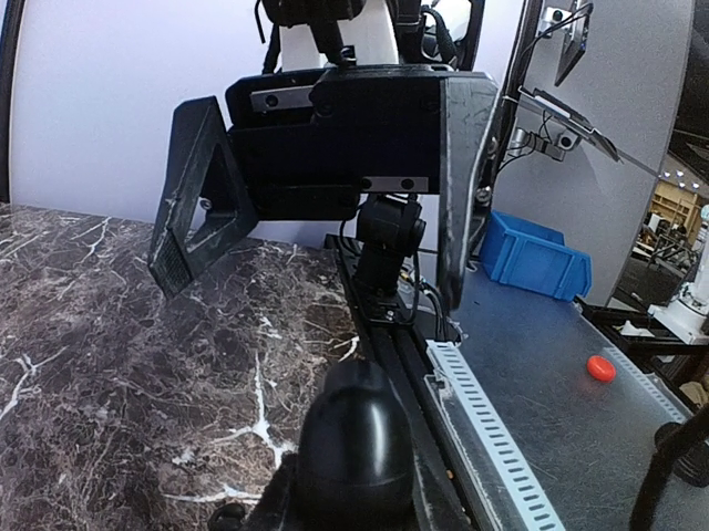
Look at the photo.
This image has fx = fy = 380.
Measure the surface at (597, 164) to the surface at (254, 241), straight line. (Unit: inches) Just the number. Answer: 40.9
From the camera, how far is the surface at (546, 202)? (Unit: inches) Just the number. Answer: 39.0
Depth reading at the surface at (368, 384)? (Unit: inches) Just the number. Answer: 3.2
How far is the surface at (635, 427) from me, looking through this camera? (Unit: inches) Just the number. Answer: 14.2
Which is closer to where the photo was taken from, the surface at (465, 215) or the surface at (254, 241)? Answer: surface at (465, 215)
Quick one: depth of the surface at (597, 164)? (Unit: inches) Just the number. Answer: 38.4
